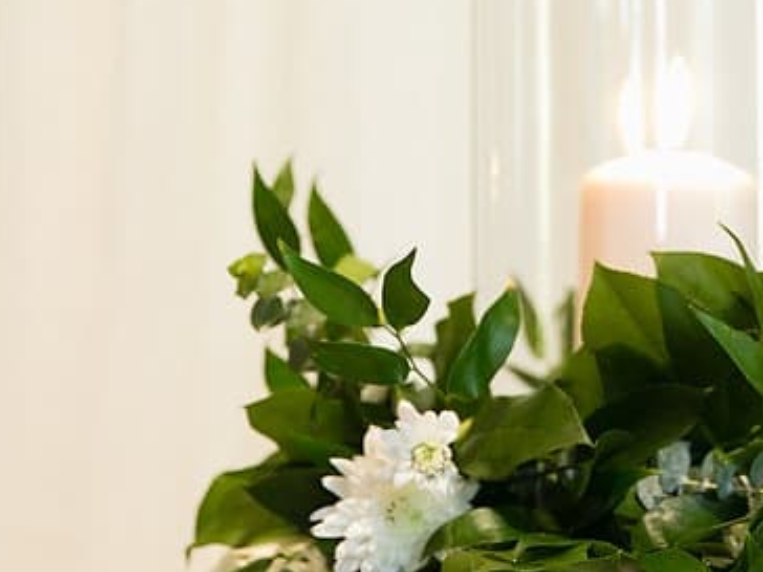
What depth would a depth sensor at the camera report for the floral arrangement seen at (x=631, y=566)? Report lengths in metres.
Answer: 1.23 m
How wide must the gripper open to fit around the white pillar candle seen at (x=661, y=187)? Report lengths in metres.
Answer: 0.07 m
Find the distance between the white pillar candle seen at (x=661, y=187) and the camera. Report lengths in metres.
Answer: 1.38 m
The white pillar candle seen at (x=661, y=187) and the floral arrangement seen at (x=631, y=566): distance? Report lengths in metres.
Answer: 0.21 m
